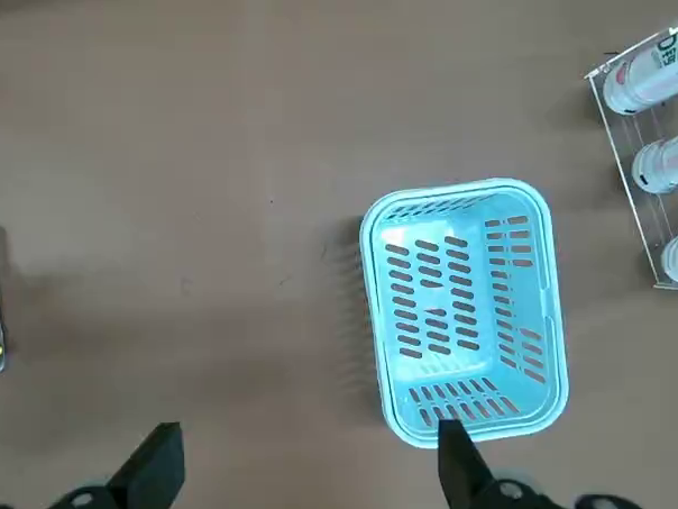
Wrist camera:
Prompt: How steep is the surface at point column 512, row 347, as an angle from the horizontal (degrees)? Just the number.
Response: 84

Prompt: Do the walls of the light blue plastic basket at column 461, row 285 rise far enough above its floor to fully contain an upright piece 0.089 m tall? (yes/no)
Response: yes

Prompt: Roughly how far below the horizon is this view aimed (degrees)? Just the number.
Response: 88

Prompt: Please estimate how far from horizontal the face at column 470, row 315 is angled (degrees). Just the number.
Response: 3

